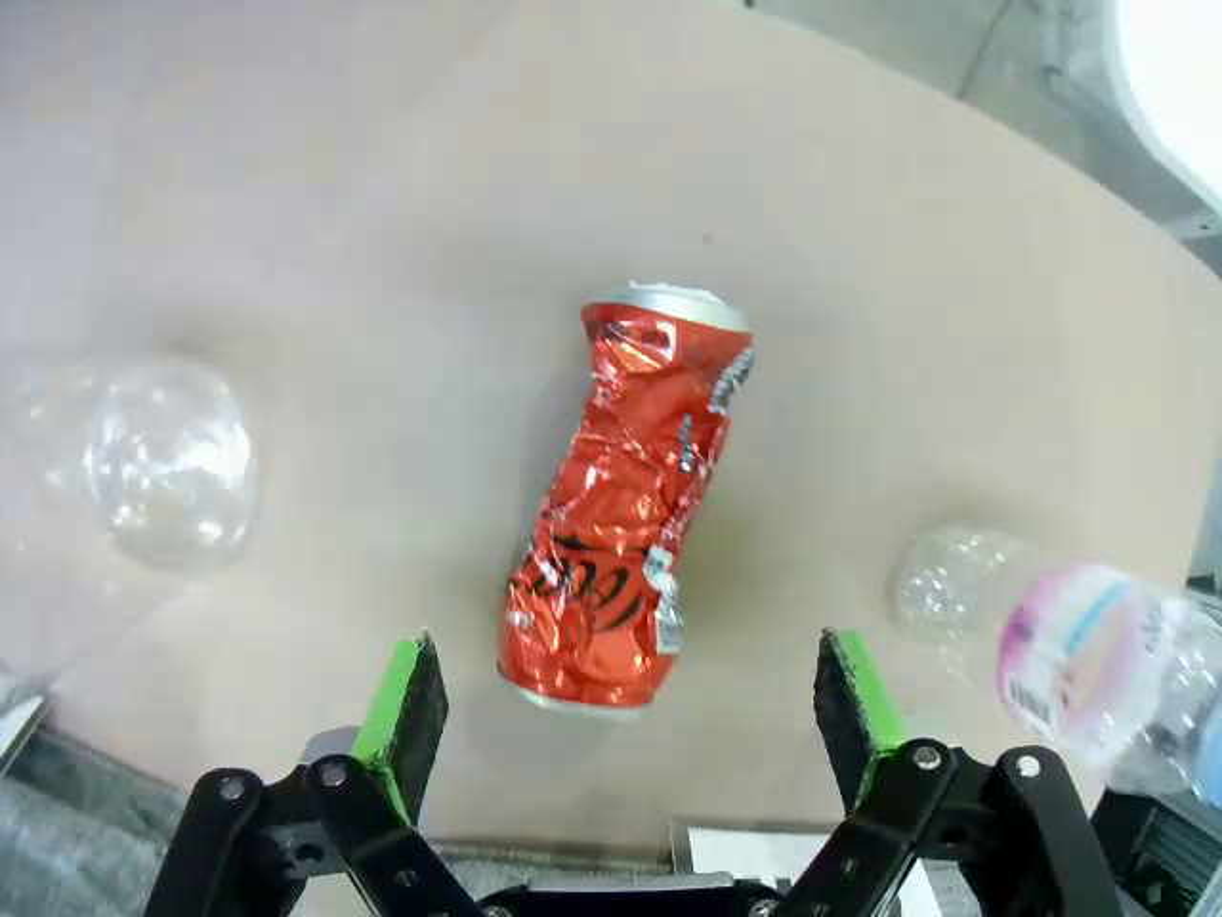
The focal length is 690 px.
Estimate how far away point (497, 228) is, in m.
0.221
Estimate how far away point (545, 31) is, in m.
0.213
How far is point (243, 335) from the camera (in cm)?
21.5
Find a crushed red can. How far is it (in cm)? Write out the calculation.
Location: (592, 625)
Edge pixels: (571, 705), (676, 286)
Span in the image = √((676 − 571)² + (705 − 286)²) = 432 px
Real span ≈ 12.3 cm
Distance = focal length × real span / span in the image = 690 × 12.3 / 432 = 19.6 cm
